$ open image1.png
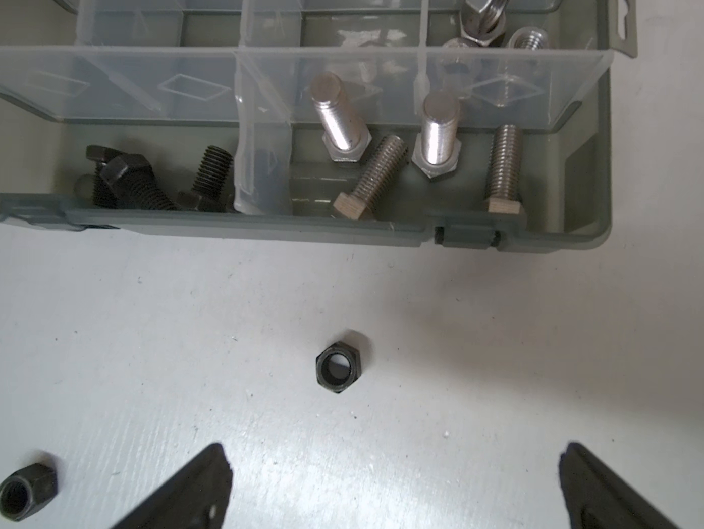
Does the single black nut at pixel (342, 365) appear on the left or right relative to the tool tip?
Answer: left
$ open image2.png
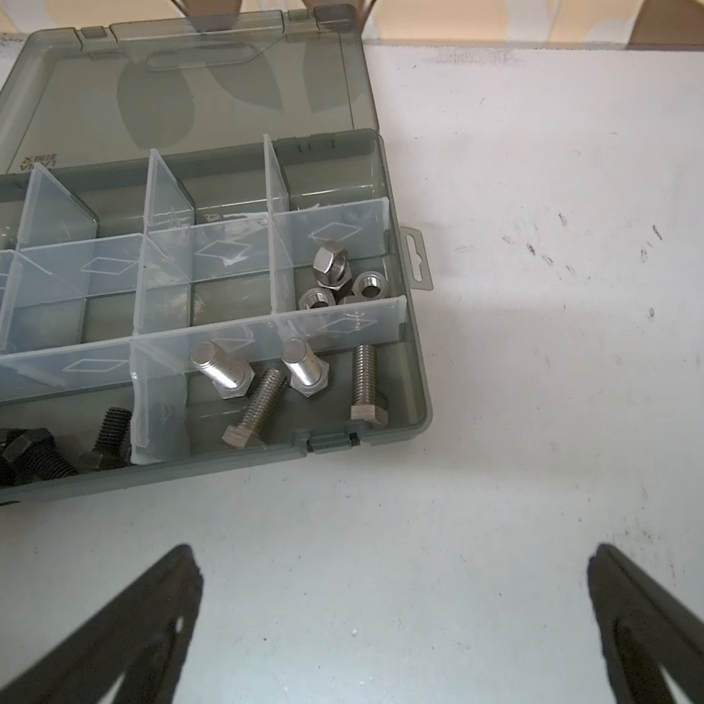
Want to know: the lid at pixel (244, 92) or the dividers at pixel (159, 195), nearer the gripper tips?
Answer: the dividers
